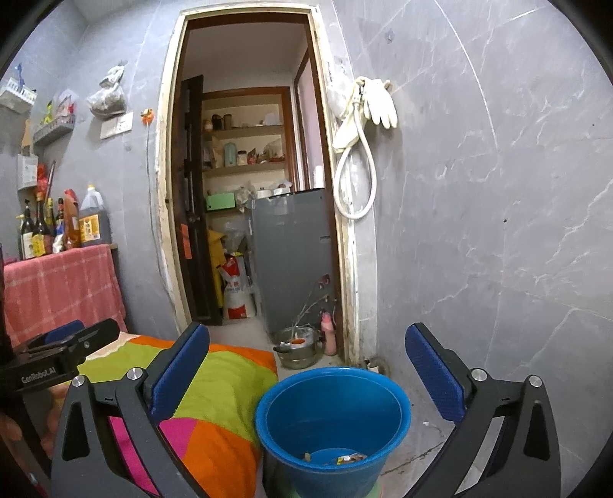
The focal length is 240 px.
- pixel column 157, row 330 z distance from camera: 80cm
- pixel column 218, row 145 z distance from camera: 192cm
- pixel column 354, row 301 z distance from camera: 99cm
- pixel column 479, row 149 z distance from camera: 38cm
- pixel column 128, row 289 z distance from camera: 74cm
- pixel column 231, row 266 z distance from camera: 172cm
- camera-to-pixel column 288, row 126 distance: 197cm
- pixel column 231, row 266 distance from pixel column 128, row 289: 99cm
